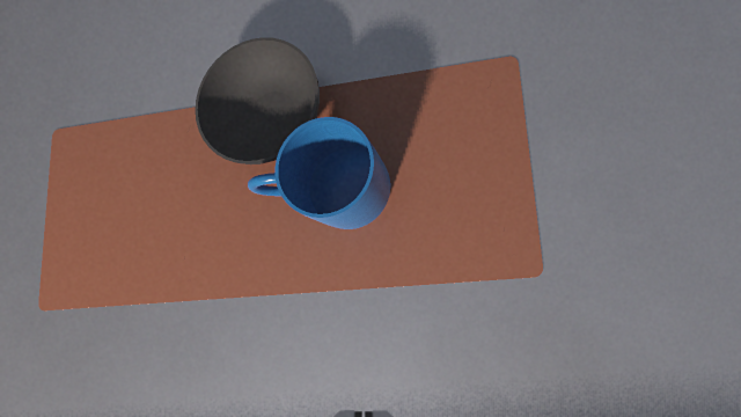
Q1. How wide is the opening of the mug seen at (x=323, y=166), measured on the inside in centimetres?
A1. ~8.4 centimeters.

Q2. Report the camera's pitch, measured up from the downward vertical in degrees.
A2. ~18 degrees.

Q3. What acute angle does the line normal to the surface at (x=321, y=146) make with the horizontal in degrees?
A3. ~2 degrees.

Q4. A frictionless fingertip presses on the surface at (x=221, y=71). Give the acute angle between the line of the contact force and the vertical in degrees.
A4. ~72 degrees.

